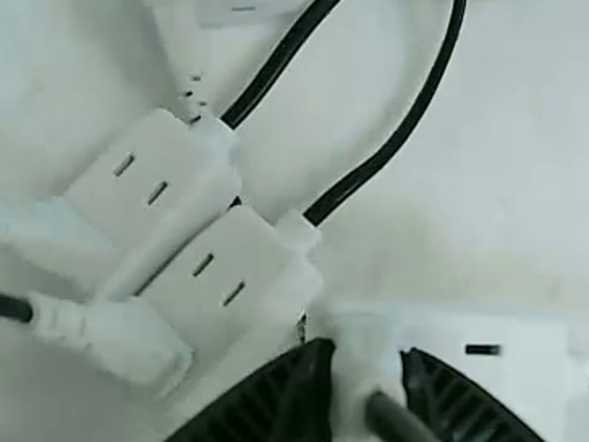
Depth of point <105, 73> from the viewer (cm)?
around 23 centimeters

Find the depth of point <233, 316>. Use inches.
around 7 inches

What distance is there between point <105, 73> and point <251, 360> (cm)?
around 10 centimeters

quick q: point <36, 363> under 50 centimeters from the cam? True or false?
true

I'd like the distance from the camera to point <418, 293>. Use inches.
around 8 inches

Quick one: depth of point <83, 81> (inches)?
around 9 inches

